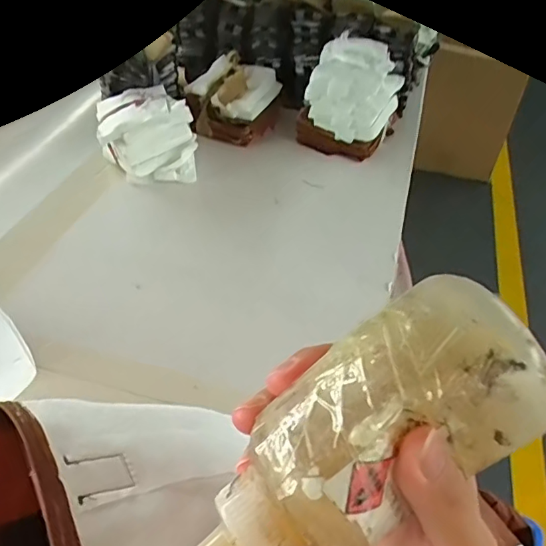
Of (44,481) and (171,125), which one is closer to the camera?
(44,481)

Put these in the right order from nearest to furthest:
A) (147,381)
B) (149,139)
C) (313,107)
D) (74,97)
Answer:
(147,381)
(149,139)
(313,107)
(74,97)

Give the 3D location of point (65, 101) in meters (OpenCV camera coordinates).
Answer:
(-0.385, -0.317, 0.980)

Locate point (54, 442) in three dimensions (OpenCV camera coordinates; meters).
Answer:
(-0.088, 0.068, 0.213)

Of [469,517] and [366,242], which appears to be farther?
[366,242]

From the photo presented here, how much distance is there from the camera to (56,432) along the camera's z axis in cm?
21.8

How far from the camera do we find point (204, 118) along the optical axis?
2.861 ft

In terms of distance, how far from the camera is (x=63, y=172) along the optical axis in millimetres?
785

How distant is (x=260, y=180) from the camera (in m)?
0.83

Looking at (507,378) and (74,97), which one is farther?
(74,97)

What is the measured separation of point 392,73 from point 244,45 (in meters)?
0.27

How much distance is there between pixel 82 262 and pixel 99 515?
19.91 inches

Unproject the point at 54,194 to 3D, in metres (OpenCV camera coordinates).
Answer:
(-0.308, -0.110, 0.745)

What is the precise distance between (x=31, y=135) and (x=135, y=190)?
29.4cm

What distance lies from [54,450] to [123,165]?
25.01 inches

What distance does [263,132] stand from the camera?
888mm

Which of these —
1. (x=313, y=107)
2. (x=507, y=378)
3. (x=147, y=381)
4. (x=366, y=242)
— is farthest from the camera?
(x=313, y=107)

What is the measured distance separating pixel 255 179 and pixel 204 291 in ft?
0.86

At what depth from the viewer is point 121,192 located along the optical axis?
30.01 inches

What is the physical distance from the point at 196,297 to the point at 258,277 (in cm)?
7.7

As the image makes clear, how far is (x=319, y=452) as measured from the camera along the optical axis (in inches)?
6.21

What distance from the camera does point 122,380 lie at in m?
0.54

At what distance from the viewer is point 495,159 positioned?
2285 millimetres
